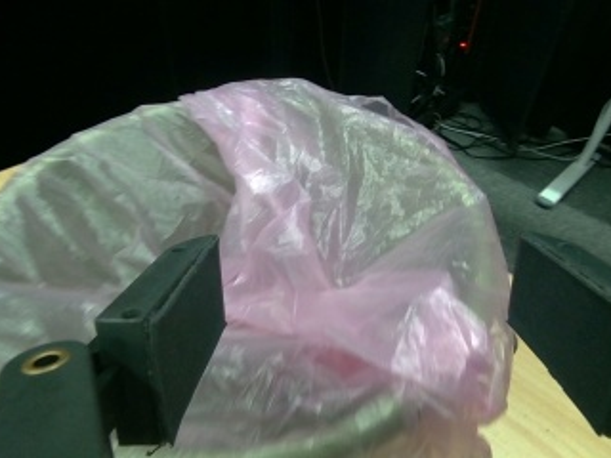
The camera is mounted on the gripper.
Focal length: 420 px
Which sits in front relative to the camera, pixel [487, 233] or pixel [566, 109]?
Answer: Pixel [487, 233].
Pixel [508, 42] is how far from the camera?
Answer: 154 cm.
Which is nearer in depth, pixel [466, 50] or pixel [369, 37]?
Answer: Pixel [369, 37].
